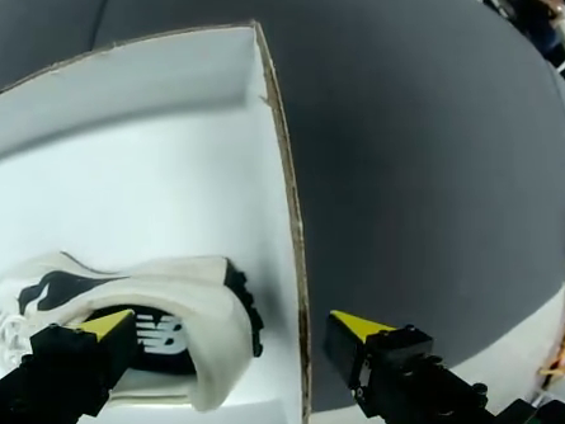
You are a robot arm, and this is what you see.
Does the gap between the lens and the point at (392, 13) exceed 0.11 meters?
yes
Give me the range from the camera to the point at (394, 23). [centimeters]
around 27.6 centimeters
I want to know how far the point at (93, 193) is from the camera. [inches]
around 7.7 inches
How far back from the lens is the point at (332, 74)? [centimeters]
around 24.7 centimeters
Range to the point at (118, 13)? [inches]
around 8.1 inches
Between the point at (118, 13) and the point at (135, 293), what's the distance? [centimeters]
around 31.1 centimeters
